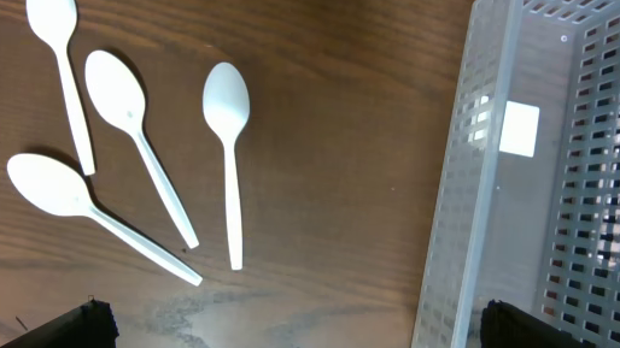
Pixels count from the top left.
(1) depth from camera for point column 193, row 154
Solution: About 31 cm from the camera.
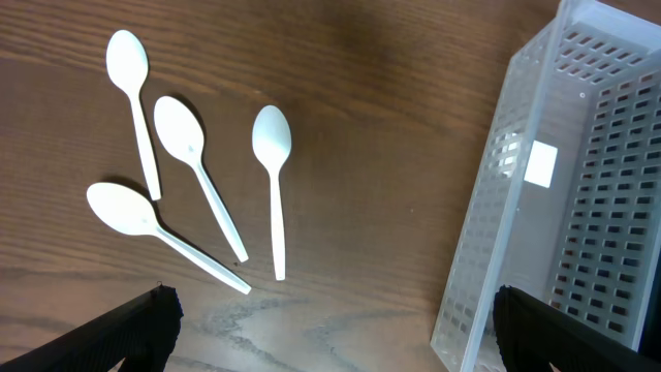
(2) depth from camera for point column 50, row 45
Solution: About 32 cm from the camera.
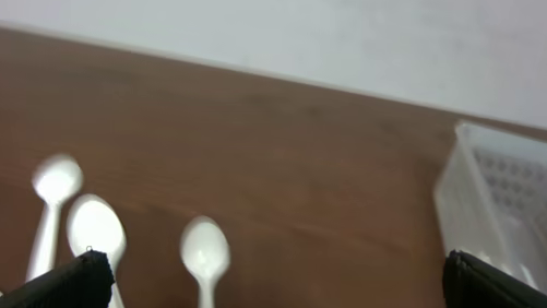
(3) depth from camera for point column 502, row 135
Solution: About 36 cm from the camera.
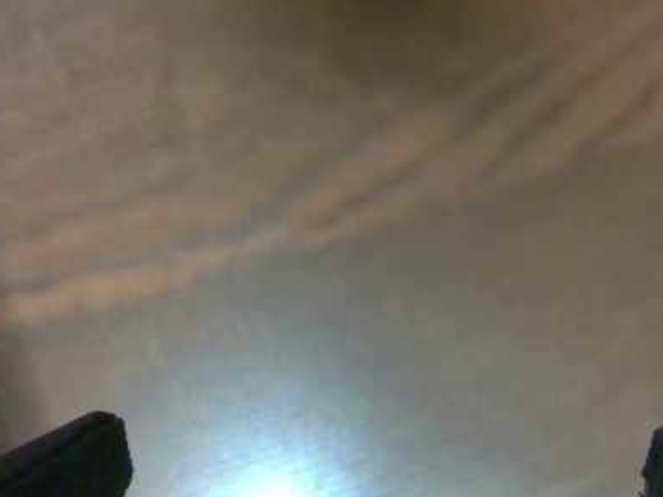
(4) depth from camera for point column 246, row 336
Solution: About 27 cm from the camera.
